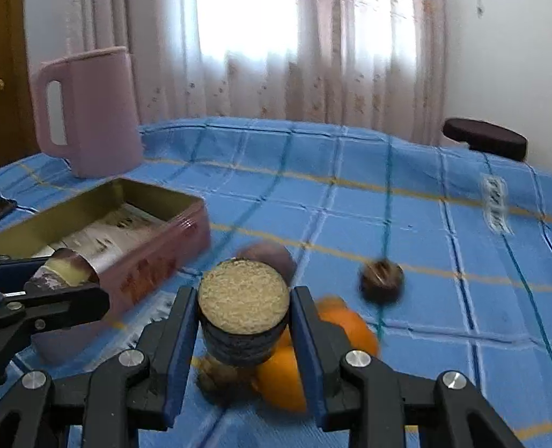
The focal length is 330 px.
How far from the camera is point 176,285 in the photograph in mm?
266

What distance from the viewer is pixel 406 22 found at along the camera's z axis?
1727mm

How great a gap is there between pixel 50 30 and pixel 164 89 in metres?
0.482

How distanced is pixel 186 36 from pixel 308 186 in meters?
0.944

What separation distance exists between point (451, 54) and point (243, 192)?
2.475 m

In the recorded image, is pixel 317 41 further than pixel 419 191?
Yes

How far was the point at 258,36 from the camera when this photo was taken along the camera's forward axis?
1235mm

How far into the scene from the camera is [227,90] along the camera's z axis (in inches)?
49.86

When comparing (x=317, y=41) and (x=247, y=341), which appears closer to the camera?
(x=247, y=341)

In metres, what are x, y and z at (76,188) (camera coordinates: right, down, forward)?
(-0.311, -0.054, 0.446)

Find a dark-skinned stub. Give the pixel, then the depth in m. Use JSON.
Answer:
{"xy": [244, 314], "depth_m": 0.107}

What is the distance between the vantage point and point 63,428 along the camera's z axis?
0.059 m

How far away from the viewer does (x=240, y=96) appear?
4.359 ft

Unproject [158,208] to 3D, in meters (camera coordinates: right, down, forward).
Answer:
(-0.130, -0.017, 0.348)

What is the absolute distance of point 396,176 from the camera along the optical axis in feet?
1.396

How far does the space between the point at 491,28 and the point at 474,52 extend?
257 mm

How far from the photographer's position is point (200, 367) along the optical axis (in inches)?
6.68

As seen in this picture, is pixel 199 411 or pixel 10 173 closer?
pixel 199 411
